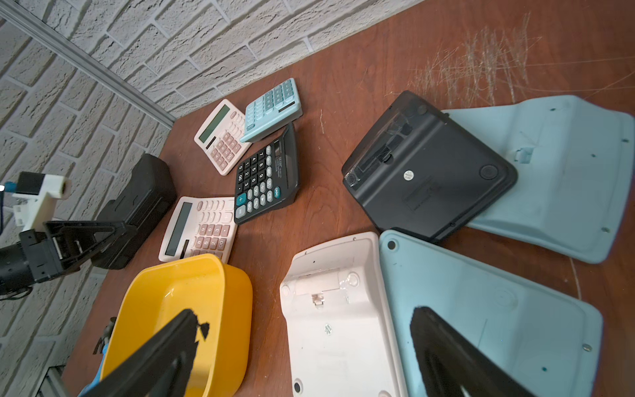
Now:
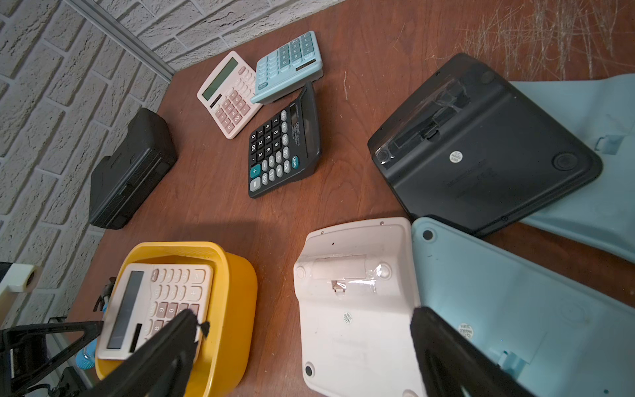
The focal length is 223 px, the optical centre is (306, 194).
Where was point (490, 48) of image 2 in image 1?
[435, 83]
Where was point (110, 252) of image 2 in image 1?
[111, 293]
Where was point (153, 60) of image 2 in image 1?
[156, 110]
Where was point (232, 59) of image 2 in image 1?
[225, 105]
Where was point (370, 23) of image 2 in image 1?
[340, 68]
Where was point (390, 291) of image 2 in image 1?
[359, 297]
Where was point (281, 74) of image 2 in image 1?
[266, 116]
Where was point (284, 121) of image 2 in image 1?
[268, 155]
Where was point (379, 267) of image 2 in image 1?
[349, 277]
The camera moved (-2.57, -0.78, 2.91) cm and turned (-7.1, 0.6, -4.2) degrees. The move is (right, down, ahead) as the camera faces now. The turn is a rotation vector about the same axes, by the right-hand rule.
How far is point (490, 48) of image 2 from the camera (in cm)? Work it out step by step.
In image 1: (435, 83)
Lens distortion: small, but non-square pixels can throw off triangulation
Depth by eye ≈ 24.2 cm
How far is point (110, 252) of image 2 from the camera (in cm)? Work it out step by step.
In image 1: (111, 293)
Lens distortion: small, but non-square pixels can throw off triangulation
Depth by eye ≈ 51.7 cm
